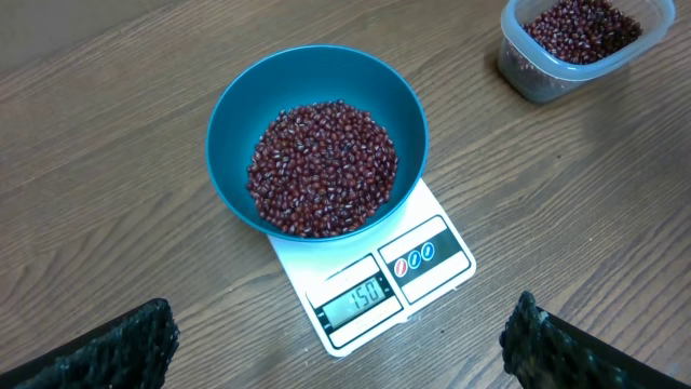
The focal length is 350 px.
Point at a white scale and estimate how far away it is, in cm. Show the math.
Position in the image: (368, 277)
Opposite edges: (301, 299), (452, 222)
Apparent size = √((452 - 301)² + (299 - 222)²) = 169 px
Real size ≈ 15.2 cm
Distance from the camera = focal length · real size / apparent size = 350 · 15.2 / 169 = 31.5 cm
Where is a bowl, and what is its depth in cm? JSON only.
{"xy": [308, 75], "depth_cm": 31.4}
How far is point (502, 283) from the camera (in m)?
0.32
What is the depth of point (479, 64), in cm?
41.2
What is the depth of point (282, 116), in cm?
32.8
